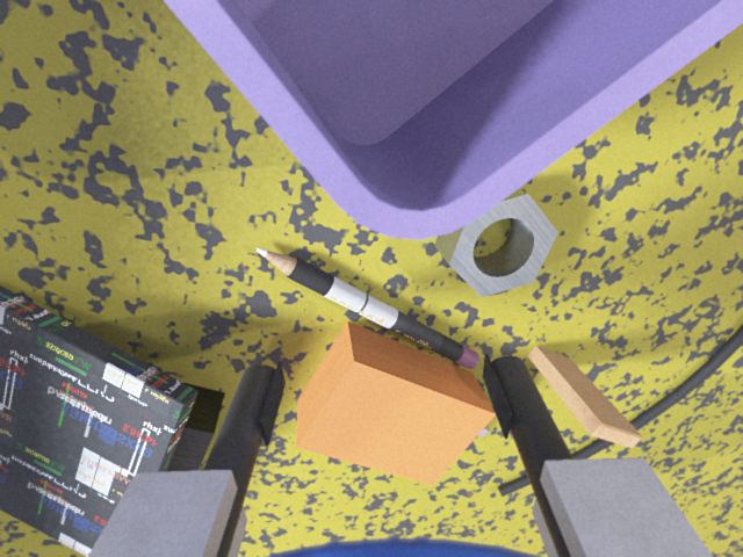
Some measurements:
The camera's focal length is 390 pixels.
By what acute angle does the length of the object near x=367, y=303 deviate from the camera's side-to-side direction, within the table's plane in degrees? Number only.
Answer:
34
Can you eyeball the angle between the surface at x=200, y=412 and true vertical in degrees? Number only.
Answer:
0
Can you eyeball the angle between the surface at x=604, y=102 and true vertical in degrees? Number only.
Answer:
90
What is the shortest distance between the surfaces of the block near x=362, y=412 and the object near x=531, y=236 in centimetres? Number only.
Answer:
4
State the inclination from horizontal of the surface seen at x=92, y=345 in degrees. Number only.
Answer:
90
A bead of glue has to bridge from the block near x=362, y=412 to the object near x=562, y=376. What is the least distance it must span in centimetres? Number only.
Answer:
3
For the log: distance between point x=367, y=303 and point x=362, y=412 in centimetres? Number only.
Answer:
5
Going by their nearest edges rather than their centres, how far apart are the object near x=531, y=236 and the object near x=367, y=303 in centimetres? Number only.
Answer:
3
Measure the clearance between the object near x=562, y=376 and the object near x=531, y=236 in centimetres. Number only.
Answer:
5
